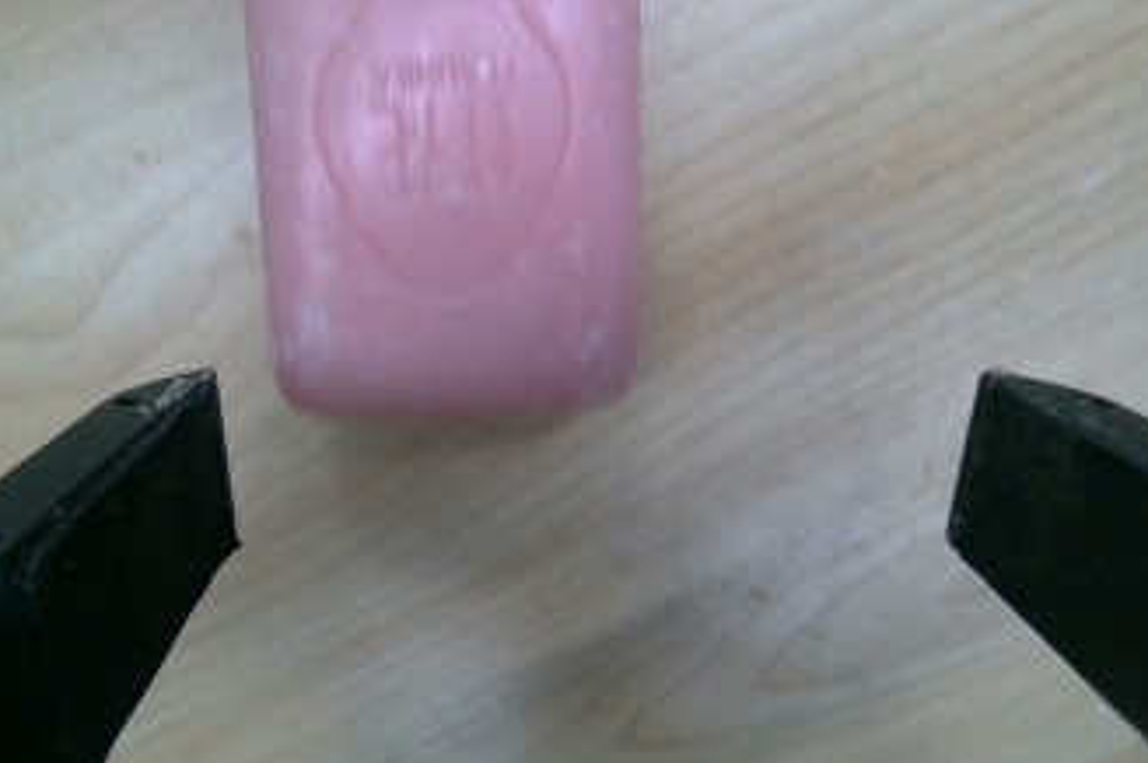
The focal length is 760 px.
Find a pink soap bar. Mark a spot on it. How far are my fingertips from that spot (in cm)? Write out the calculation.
Where the fingertips would meet: at (576, 439), depth ≈ 11.4 cm
Pink soap bar: at (446, 78), depth ≈ 9.6 cm
Ahead = object depth - fingertip depth = 9.6 - 11.4 = -1.8 cm
Right of the fingertips ≈ -1.8 cm
Down from the fingertips ≈ -4.7 cm
Distance = √(ahead² + right² + down²) = √((-1.8)² + (-1.8)² + (-4.7)²) = 5.3 cm
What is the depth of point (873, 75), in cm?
12.6
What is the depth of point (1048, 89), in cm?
12.6
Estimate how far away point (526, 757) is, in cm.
15.1
